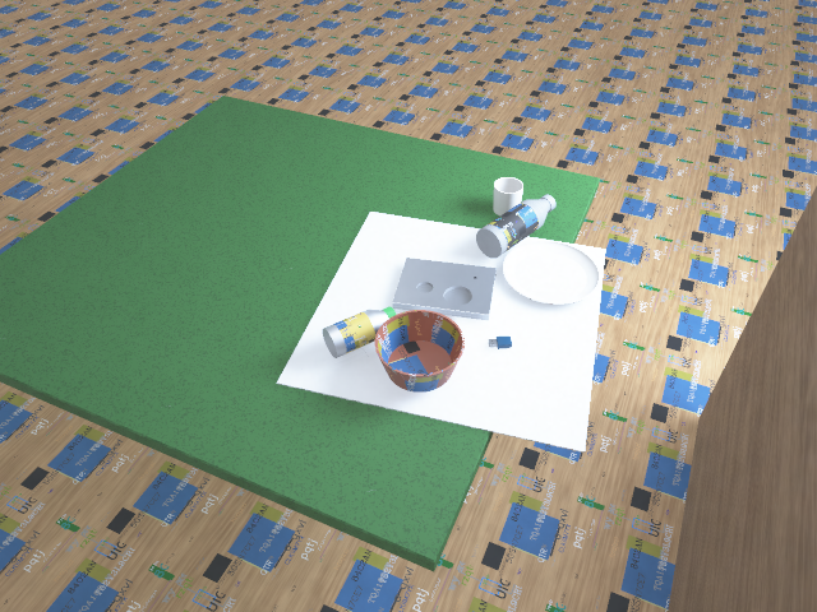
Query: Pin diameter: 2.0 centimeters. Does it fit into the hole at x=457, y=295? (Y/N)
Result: Y
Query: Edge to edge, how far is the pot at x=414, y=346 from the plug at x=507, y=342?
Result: 5.5 centimeters
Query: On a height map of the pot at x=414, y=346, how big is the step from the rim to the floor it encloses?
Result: 4.8 centimeters
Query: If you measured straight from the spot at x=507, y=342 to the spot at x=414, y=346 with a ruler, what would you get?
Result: 13.5 centimeters
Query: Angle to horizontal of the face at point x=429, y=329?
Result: 74°
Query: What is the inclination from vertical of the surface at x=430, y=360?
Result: 90°
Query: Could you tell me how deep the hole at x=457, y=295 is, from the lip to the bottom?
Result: 0.6 centimeters
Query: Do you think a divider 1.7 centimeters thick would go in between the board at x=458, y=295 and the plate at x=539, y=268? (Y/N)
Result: N
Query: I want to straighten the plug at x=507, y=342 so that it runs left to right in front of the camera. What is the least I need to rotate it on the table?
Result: 5°
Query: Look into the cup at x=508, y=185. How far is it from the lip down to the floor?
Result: 5.0 centimeters
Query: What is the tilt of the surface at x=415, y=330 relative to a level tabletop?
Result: 74°
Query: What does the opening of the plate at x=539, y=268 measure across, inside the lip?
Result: 15.0 centimeters
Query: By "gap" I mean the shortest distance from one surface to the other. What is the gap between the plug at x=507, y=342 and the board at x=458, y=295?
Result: 4.1 centimeters
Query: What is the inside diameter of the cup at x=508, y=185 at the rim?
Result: 4.9 centimeters
